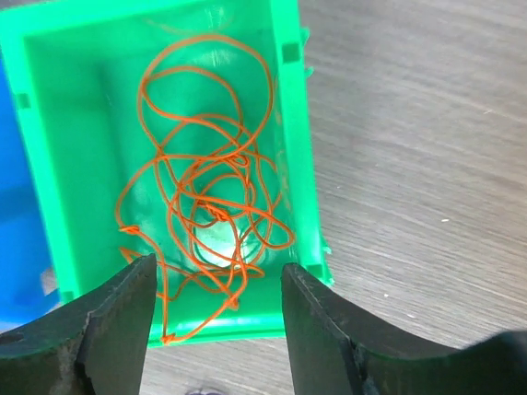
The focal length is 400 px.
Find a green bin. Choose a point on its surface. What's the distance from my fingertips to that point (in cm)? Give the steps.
Where the fingertips would meet: at (217, 267), depth: about 14.9 cm
Green bin: at (63, 138), depth: about 18.3 cm
Forward = object depth - fingertip depth = 18.3 - 14.9 = 3.4 cm
Right of the fingertips: about -7.2 cm
Down from the fingertips: about -5.5 cm
Distance = sqrt(forward^2 + right^2 + down^2) = sqrt(3.4^2 + (-7.2)^2 + (-5.5)^2) = 9.7 cm
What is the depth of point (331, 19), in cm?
21.7
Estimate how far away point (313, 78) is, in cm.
22.6
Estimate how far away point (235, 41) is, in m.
0.216
